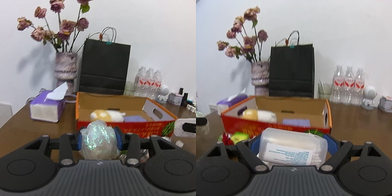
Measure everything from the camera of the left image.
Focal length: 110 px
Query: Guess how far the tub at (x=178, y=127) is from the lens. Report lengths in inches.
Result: Roughly 7.6 inches.
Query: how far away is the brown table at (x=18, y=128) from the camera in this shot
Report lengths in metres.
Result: 0.277 metres from the camera.
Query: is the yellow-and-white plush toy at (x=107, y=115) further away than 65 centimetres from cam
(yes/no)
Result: no
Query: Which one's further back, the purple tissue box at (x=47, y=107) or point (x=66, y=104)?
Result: Point (x=66, y=104) is more distant.
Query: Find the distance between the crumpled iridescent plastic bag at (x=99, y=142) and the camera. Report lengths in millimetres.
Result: The camera is 114 millimetres from the crumpled iridescent plastic bag at (x=99, y=142).
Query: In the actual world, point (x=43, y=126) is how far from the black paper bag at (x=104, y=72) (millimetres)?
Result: Roughly 414 millimetres.
